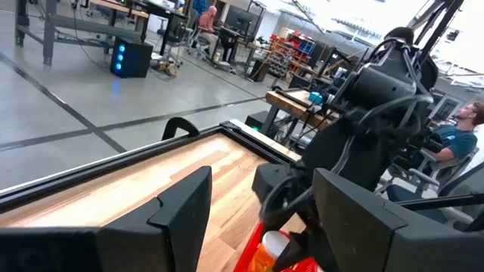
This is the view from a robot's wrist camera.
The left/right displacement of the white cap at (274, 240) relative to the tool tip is three centimetres right.
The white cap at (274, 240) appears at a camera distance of thirty-three centimetres.
